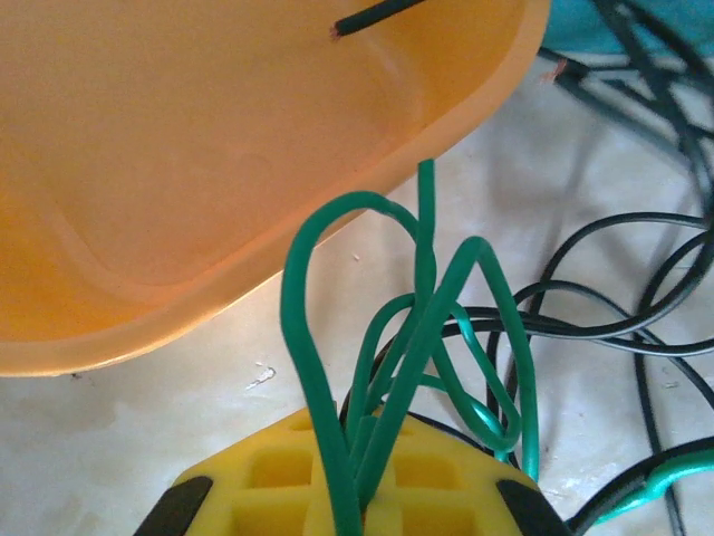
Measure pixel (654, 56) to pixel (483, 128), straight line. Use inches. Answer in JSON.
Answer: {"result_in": 3.0}
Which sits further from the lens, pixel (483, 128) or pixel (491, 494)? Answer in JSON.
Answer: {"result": "pixel (483, 128)"}
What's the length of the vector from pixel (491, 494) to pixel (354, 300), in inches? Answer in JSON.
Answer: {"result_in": 3.5}
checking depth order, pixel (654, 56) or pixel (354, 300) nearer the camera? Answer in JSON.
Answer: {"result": "pixel (354, 300)"}
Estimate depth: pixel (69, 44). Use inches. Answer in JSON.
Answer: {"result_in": 5.8}
